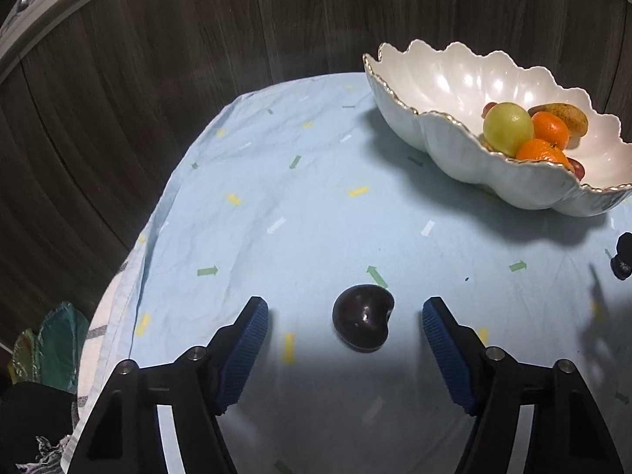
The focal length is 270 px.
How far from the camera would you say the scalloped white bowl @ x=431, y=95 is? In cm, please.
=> 26.9 cm from the camera.
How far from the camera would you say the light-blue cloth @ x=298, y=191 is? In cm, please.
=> 19.0 cm from the camera.
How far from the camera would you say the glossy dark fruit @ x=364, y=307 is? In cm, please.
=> 11.2 cm from the camera.
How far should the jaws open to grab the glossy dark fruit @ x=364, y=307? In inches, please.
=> It's about 1.0 in across.
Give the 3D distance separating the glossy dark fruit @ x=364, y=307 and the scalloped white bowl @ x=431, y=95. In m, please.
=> approx 0.263 m
